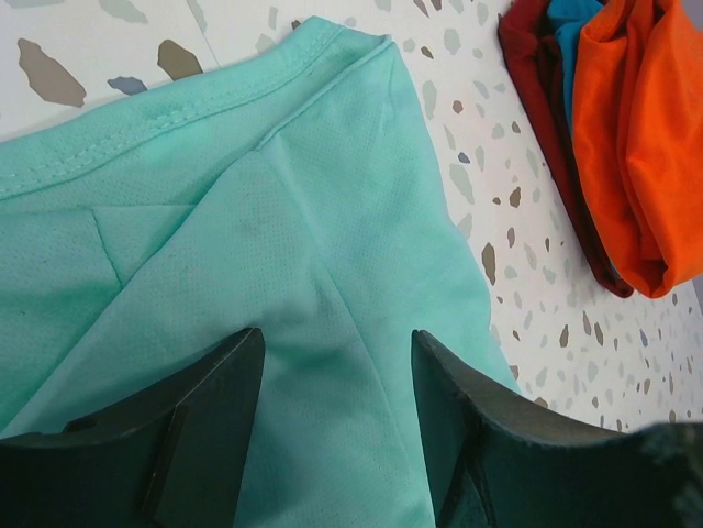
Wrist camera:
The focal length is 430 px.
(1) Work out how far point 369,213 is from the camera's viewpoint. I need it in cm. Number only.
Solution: 18.0
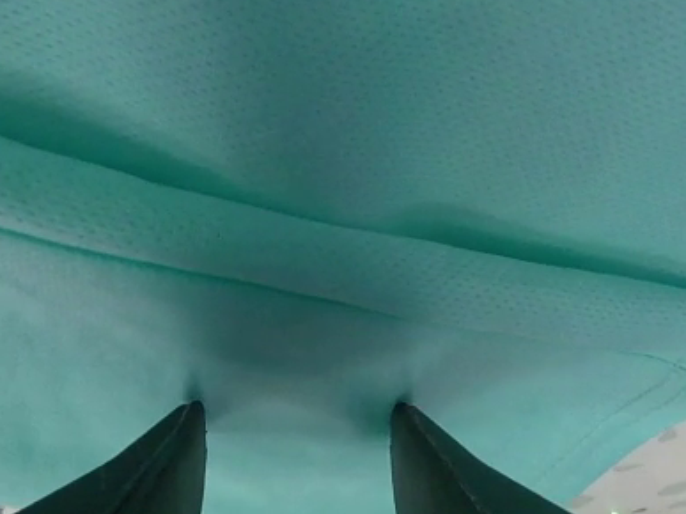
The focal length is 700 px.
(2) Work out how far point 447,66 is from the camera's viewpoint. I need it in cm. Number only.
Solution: 10.4
